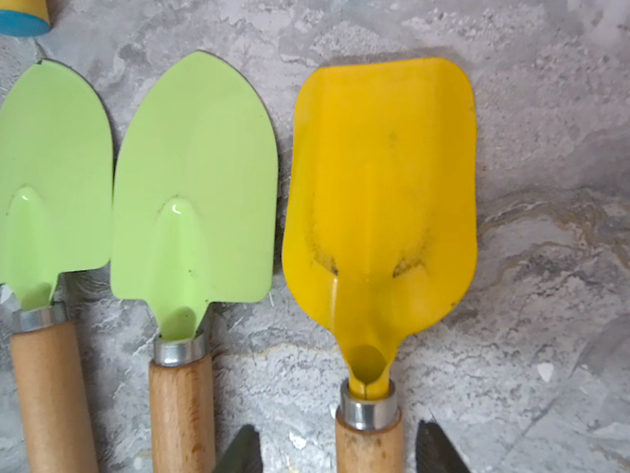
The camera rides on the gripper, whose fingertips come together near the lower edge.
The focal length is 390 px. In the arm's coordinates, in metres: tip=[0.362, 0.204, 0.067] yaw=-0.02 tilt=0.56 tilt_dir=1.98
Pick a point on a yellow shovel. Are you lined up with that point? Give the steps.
Yellow shovel: pixel (379, 231)
Going straight down, the gripper lands at: (367, 403)
Error right in the picture: about 0.003 m
Error up in the picture: about 0.049 m
Picture right, in the arm's axes = (cos(yaw), sin(yaw)) = (cos(-0.02), sin(-0.02)) = (1.000, -0.020)
Picture up, in the arm's axes = (-sin(yaw), cos(yaw)) = (0.020, 1.000)
Move = error right * picture right + error up * picture up = 0.003 * (1.000, -0.020) + 0.049 * (0.020, 1.000) = (0.004, 0.049) m
New position = tip + move = (0.362, 0.204) + (0.004, 0.049) = (0.366, 0.253) m
Length of the move = sqrt(0.004^2 + 0.049^2) = 0.049 m
Lined up (within 0.02 m)? 0.049 >= 0.02, so no
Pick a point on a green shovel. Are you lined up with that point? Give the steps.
Green shovel: pixel (196, 165)
Going straight down, the gripper lands at: (367, 403)
Error right in the picture: about -0.075 m
Error up in the picture: about 0.074 m
Picture right, in the arm's axes = (cos(yaw), sin(yaw)) = (cos(-0.02), sin(-0.02)) = (1.000, -0.020)
Picture up, in the arm's axes = (-sin(yaw), cos(yaw)) = (0.020, 1.000)
Move = error right * picture right + error up * picture up = -0.075 * (1.000, -0.020) + 0.074 * (0.020, 1.000) = (-0.074, 0.075) m
New position = tip + move = (0.362, 0.204) + (-0.074, 0.075) = (0.288, 0.279) m
Length of the move = sqrt((-0.074)^2 + 0.075^2) = 0.105 m
Lined up (within 0.02 m)? 0.105 >= 0.02, so no
